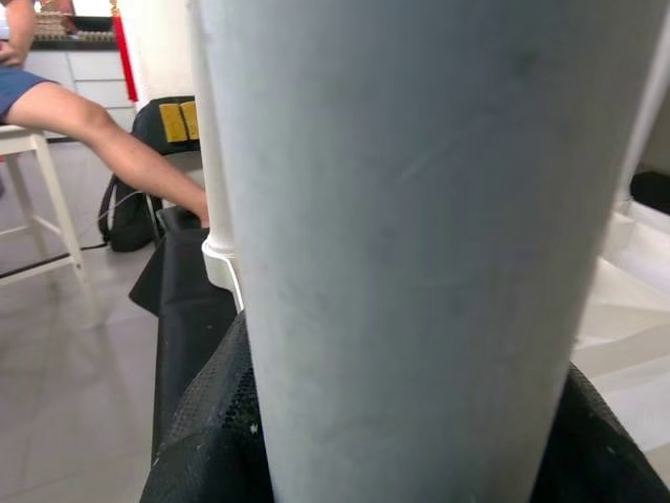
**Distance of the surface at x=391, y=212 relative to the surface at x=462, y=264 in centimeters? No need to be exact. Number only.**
1

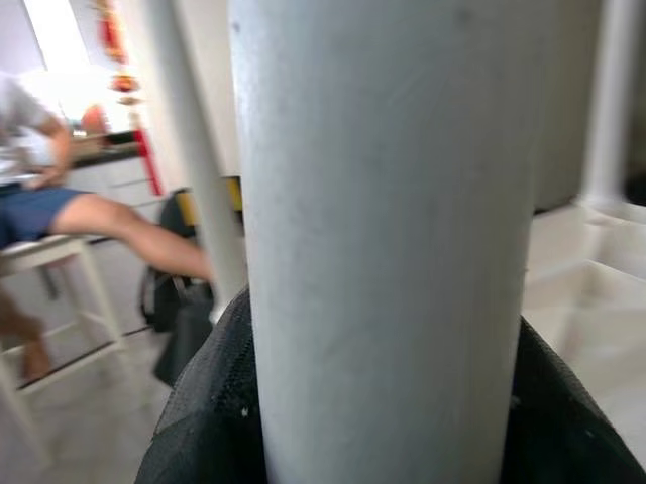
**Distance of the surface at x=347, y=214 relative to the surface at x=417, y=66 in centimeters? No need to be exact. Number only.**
2

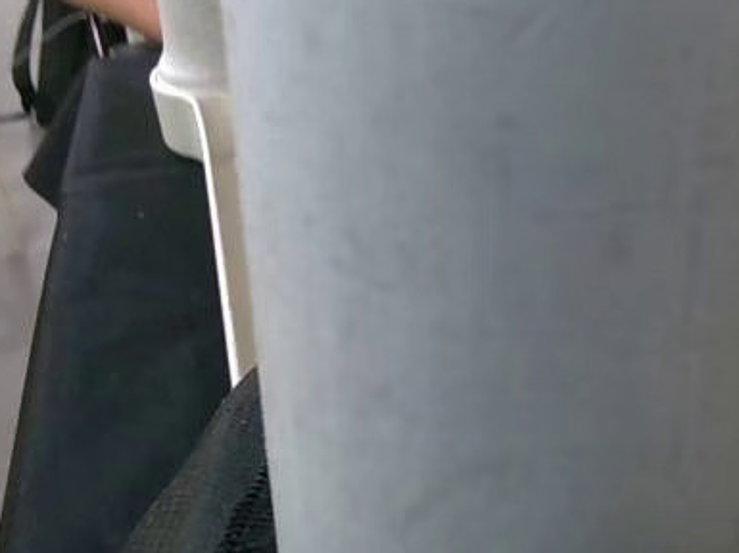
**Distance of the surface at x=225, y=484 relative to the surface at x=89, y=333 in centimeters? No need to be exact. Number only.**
27

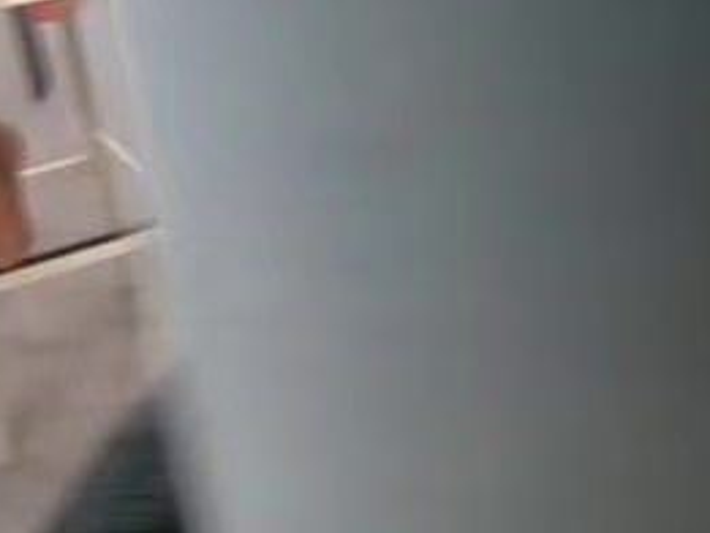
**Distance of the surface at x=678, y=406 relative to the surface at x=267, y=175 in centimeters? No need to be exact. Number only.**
2

